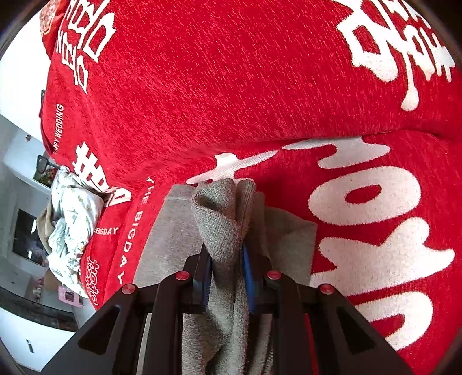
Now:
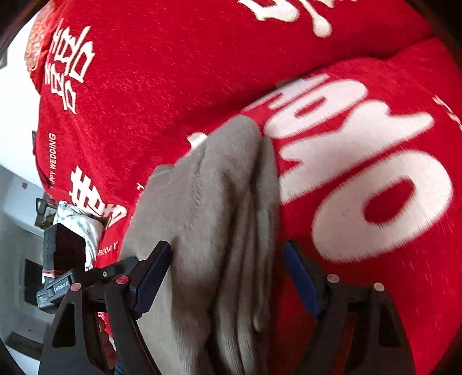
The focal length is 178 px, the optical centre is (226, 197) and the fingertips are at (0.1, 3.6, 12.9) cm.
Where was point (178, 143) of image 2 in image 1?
[204, 158]
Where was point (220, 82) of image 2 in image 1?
[276, 122]
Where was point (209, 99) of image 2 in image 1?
[256, 136]
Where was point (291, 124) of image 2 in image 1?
[340, 208]
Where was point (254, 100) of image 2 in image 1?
[300, 141]
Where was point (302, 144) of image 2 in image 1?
[344, 243]
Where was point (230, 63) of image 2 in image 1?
[298, 105]
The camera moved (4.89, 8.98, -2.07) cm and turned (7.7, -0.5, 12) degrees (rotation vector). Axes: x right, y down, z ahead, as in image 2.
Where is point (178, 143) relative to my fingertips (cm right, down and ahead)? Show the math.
Match in image 1: (204, 158)
Lens distortion: too large to triangulate
Depth by eye ≈ 33.1 cm
Right of the camera ≈ -9.4 cm
Down from the camera ≈ -10.6 cm
From the fingertips = (right, down, depth) - fingertips = (-9.4, -10.6, 33.1) - (0.1, 3.6, 12.9) = (-9.5, -14.2, 20.2) cm
Between the fingers? no
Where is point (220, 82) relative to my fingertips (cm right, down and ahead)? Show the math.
Match in image 1: (276, 122)
Lens distortion: too large to triangulate
Depth by eye ≈ 20.6 cm
Right of the camera ≈ -0.9 cm
Down from the camera ≈ -15.7 cm
From the fingertips = (right, down, depth) - fingertips = (-0.9, -15.7, 20.6) - (0.1, 3.6, 12.9) = (-1.0, -19.3, 7.7) cm
Between the fingers? no
